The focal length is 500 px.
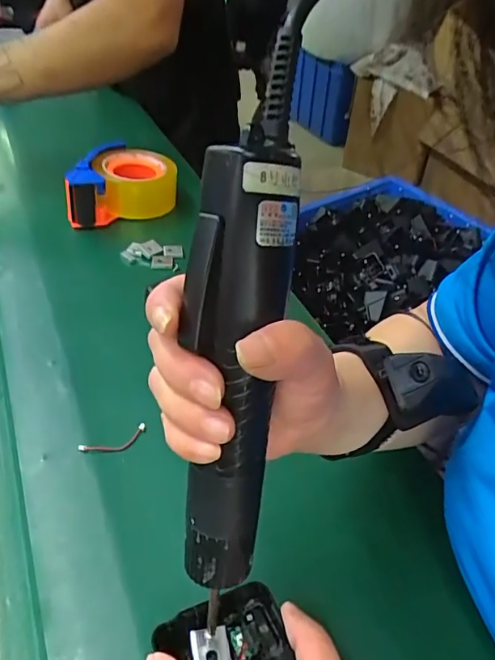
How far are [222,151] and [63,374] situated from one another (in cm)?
31.5

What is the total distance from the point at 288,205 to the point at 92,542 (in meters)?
0.265

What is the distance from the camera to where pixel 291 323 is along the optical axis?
19.2cm

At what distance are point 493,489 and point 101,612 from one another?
0.772ft

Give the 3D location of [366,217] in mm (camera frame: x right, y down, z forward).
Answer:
(257, -241, 1065)

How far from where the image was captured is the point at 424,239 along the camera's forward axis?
1010 millimetres

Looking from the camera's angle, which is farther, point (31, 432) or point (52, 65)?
point (52, 65)

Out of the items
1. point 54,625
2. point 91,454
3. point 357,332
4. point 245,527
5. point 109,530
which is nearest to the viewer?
point 245,527

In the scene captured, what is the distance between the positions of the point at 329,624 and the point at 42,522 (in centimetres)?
19.9

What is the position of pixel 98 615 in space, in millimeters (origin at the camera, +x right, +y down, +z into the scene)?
(-89, 170, 295)

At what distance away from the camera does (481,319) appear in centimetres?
30.3

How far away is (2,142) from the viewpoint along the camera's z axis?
0.754m

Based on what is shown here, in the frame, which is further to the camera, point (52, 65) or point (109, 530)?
point (52, 65)

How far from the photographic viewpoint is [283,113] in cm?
18.8

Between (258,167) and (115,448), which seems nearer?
(258,167)

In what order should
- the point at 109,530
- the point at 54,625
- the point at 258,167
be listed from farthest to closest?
the point at 109,530, the point at 54,625, the point at 258,167

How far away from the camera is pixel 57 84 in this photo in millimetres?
655

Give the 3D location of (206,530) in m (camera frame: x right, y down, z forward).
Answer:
(-0.019, 0.091, 0.224)

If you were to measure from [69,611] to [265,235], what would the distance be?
261mm

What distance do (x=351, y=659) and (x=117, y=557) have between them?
0.155 meters

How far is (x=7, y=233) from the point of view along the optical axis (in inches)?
23.13

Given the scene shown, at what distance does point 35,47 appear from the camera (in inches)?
21.34

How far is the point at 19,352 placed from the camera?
44.6 centimetres
